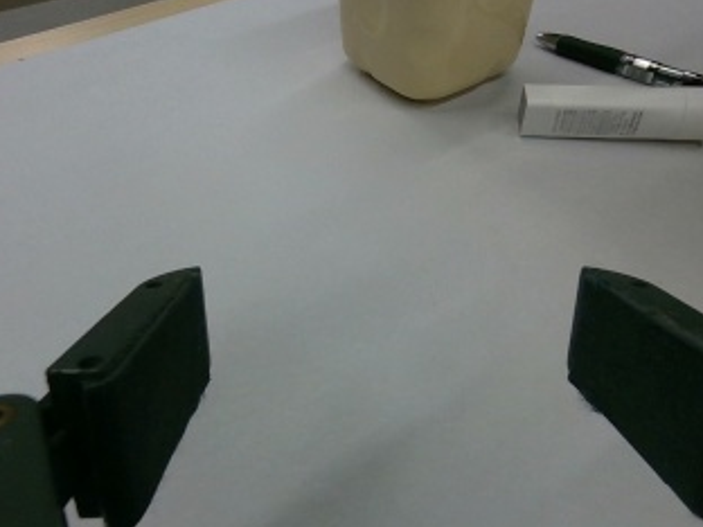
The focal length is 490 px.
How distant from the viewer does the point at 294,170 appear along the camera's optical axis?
23.3cm

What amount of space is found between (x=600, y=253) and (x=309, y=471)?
13.8cm

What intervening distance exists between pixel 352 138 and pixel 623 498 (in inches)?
7.39

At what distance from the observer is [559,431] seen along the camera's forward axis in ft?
0.477

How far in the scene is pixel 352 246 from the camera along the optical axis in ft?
0.650

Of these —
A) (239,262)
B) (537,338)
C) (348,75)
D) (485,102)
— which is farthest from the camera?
(348,75)

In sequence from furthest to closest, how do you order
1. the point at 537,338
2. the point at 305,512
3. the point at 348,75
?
1. the point at 348,75
2. the point at 537,338
3. the point at 305,512

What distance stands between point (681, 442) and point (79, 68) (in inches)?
14.06

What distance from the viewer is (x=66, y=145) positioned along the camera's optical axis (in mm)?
252

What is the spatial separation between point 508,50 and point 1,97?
11.54 inches

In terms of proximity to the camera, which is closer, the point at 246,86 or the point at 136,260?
the point at 136,260

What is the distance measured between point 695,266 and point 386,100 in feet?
0.557

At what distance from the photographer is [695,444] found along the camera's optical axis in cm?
6.8

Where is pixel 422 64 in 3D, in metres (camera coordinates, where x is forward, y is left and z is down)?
(0.243, -0.035, -0.100)

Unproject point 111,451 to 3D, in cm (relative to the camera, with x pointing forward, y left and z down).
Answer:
(6.6, 3.3, 2.6)

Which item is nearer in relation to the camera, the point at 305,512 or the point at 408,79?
the point at 305,512

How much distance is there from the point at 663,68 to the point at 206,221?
26.0 centimetres

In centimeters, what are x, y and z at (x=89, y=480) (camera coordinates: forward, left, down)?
(6.8, 3.7, 3.0)

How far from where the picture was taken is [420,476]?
0.452 feet

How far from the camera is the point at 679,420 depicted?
71 mm

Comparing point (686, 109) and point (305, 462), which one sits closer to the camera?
point (305, 462)

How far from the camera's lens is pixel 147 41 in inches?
13.11

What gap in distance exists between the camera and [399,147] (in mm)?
243
